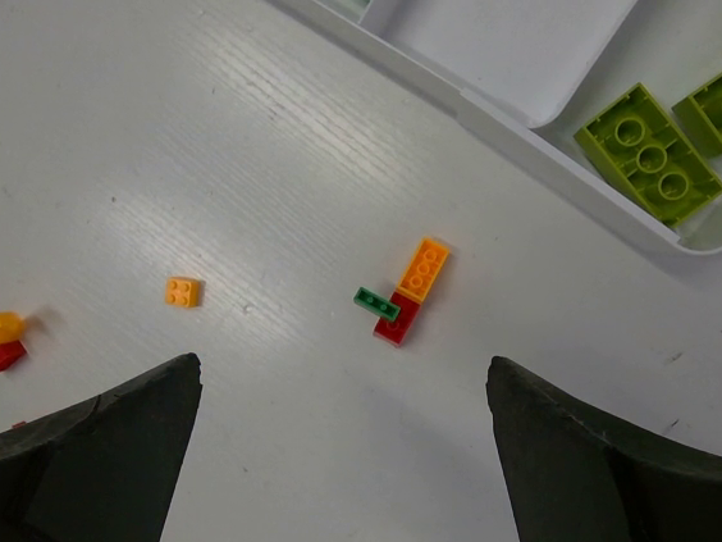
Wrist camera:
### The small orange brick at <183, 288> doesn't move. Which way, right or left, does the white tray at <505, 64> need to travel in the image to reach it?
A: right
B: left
B: left

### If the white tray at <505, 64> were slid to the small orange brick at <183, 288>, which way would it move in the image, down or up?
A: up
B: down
B: down

